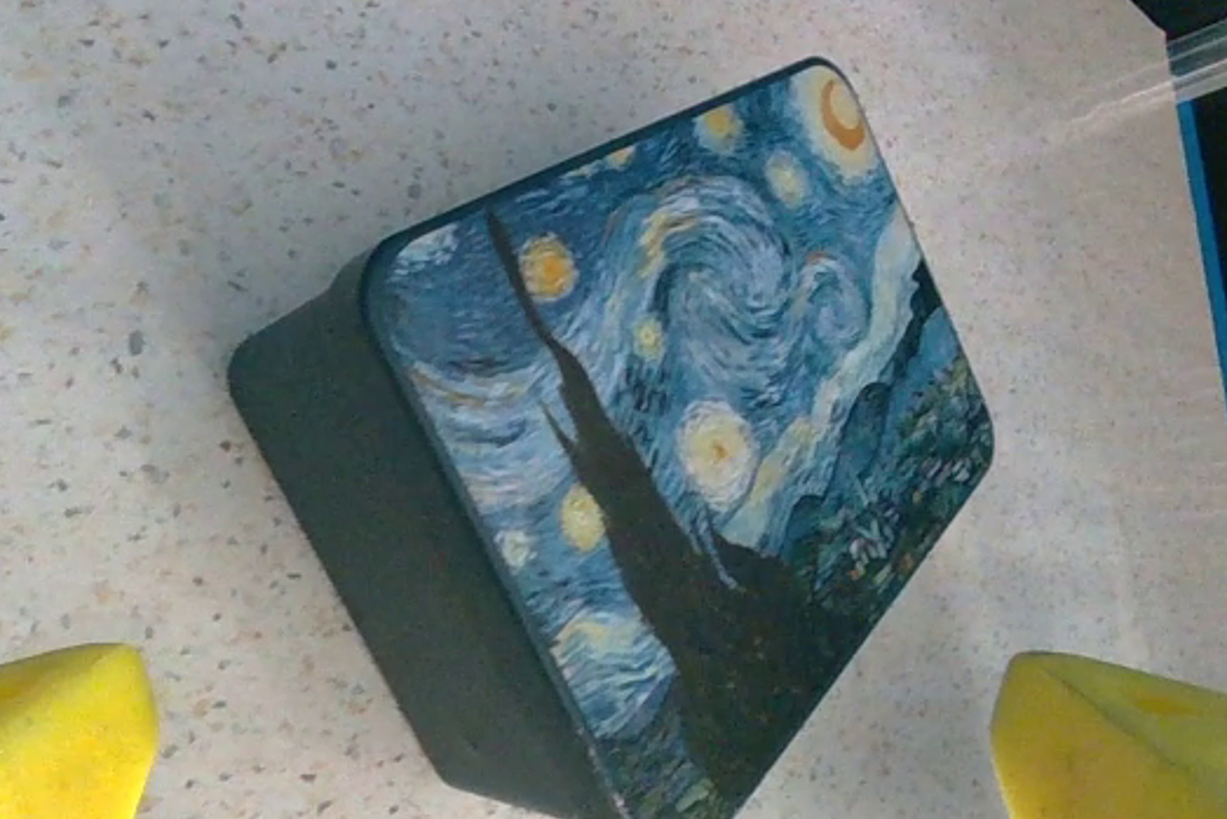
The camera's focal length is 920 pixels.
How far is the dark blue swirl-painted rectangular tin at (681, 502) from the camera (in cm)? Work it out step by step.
True size: about 12.7 cm
Opposite edges: (512, 186), (801, 724)
Size in the image = sqrt((801 - 512)^2 + (724 - 186)^2) = 611 px
Depth = focal length * true size / size in the image = 920 * 12.7 / 611 = 19.1 cm
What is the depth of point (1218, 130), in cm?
74.3
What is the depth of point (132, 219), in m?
0.202
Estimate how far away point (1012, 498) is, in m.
0.422
